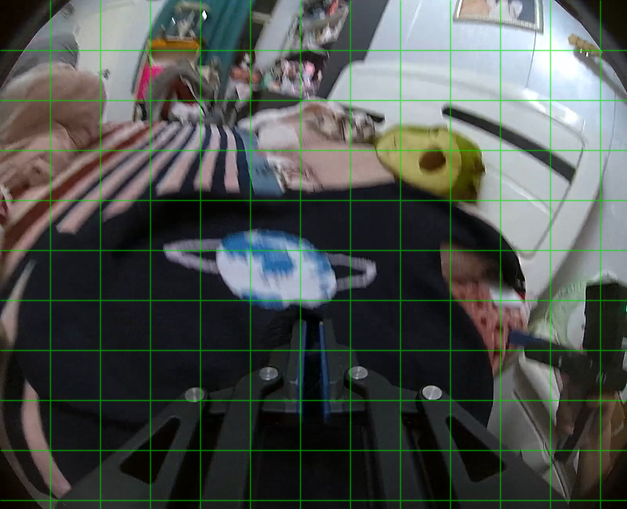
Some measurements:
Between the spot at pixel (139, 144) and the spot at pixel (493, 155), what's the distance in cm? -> 112.3 cm
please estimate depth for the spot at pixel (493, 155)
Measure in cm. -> 51.3 cm
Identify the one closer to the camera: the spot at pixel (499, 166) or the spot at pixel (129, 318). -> the spot at pixel (129, 318)
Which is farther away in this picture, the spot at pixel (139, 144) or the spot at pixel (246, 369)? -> the spot at pixel (139, 144)
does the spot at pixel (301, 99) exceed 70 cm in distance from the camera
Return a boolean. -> true
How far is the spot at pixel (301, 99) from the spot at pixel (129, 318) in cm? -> 150.9 cm
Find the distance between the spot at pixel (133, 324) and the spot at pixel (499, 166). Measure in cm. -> 84.7 cm
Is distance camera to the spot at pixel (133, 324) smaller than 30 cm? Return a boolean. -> true
